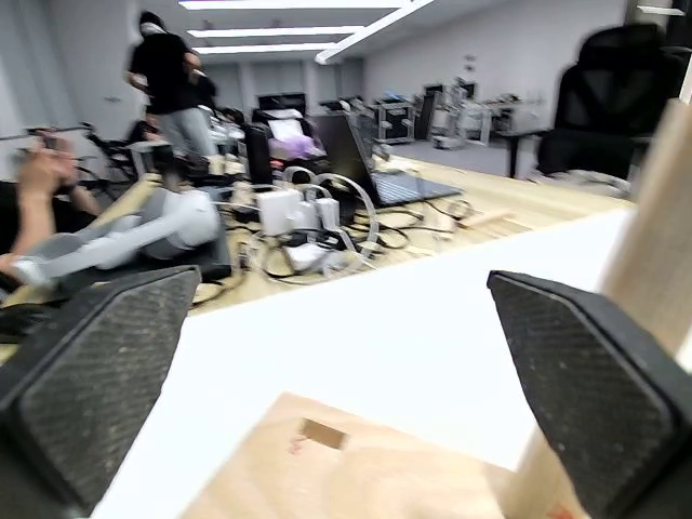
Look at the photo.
The surface at (515, 343) lies at roughly 8.2 centimeters from the camera.
Measured from the camera, the surface at (514, 193) is 84.7 centimeters away.
From the look of it, the surface at (293, 237) is 57.8 centimeters from the camera.
